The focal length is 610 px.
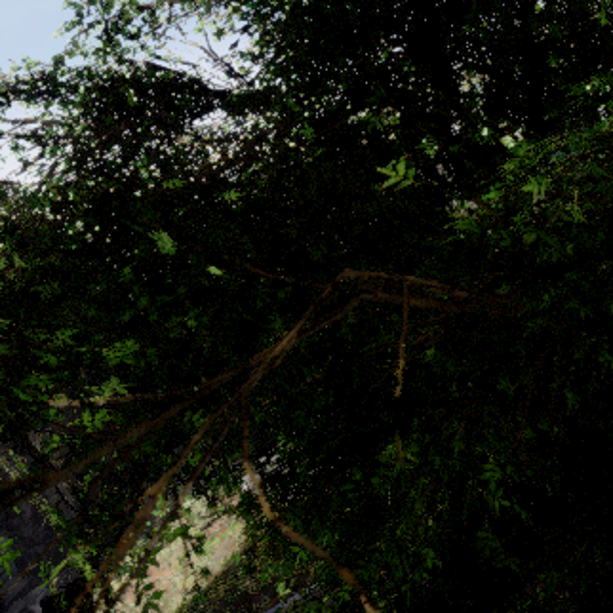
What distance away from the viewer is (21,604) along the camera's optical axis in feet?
68.2

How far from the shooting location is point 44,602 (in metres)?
7.98

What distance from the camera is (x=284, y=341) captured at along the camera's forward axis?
39.5 inches

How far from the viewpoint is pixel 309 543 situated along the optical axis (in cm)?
67

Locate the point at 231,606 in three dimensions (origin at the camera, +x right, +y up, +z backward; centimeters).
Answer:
(-172, -717, -1707)

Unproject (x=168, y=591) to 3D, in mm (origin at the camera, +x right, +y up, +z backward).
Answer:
(-3640, -7553, -19116)

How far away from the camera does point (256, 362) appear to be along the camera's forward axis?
990 mm

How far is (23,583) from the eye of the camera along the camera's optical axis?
74.1 feet

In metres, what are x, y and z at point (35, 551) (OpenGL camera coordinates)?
(-8.75, -7.70, -23.12)

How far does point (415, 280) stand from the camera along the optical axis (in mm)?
1329

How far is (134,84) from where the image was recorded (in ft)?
18.8

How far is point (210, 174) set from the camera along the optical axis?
367 centimetres
